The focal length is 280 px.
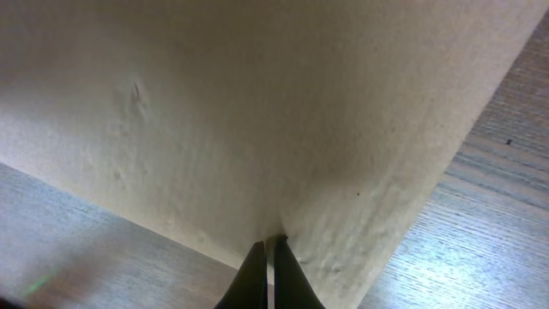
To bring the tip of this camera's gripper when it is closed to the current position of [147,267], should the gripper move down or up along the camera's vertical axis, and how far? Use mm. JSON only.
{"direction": "down", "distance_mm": 73}

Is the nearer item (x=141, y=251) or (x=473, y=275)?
(x=473, y=275)

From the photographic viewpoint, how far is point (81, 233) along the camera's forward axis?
10.62 inches

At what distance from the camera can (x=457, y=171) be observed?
170mm

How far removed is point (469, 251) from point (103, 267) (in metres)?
0.32

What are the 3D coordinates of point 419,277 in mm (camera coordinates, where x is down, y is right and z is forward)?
(89, 106, 199)

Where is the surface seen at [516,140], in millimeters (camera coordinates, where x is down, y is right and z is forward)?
(-8, 140, 158)

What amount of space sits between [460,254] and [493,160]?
68 mm

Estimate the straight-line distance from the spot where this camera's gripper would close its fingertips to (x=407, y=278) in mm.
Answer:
156

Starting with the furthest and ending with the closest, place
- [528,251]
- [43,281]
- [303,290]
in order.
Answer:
[43,281]
[528,251]
[303,290]

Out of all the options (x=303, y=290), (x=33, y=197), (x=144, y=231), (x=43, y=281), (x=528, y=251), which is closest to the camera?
(x=303, y=290)

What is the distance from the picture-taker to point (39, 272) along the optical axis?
0.30 meters

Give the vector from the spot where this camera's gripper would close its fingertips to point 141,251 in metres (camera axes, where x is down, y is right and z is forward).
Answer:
(0.056, -0.121, 0.162)

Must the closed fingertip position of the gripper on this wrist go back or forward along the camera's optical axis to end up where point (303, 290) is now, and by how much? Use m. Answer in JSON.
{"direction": "back", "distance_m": 0.032}

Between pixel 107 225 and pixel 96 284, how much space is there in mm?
82

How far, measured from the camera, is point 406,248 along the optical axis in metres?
0.19

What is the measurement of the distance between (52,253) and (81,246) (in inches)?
1.73

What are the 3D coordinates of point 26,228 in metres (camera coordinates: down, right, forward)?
(0.079, -0.257, 0.288)

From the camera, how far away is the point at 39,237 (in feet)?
0.94

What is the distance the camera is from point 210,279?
24.7 cm

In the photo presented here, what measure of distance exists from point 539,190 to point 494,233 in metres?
0.04

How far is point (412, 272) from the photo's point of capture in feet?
0.65

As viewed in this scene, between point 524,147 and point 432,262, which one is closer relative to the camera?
point 524,147

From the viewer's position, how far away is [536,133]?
0.507 feet

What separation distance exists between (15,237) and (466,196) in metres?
0.42

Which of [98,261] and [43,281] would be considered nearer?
[98,261]

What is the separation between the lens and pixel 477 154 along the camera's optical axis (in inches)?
6.49
